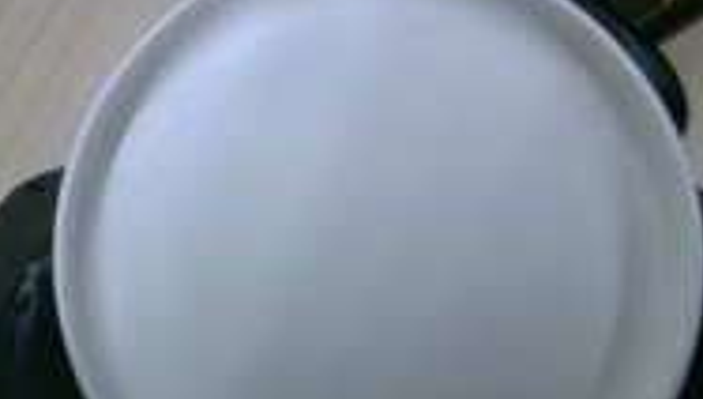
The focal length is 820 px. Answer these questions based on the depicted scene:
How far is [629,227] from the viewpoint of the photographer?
7.9cm

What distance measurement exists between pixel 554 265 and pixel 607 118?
1.5cm

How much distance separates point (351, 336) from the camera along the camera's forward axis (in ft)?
0.251

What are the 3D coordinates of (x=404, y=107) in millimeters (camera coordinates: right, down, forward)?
(5, -9, 79)

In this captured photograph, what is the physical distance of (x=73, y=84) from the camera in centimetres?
22.8

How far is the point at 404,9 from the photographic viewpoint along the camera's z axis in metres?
0.078

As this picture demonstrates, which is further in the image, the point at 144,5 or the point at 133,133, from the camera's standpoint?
the point at 144,5

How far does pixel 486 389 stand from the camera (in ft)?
0.252

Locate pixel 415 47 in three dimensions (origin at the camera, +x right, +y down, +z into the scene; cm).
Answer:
(0.6, -1.5, 7.9)

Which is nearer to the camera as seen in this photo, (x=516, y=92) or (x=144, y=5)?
(x=516, y=92)

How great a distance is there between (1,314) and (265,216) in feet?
0.083

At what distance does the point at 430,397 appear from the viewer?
7.6cm

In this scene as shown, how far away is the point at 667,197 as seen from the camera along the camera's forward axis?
7.9 cm

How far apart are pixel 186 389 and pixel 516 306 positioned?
0.032m

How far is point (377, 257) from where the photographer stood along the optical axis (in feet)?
0.255

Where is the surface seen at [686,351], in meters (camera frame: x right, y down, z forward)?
(0.030, 0.014, 0.077)

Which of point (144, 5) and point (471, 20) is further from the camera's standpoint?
point (144, 5)

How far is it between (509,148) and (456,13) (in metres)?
0.014

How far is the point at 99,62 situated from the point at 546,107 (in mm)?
179

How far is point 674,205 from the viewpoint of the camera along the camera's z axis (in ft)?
0.258

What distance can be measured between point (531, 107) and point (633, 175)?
1.1 cm
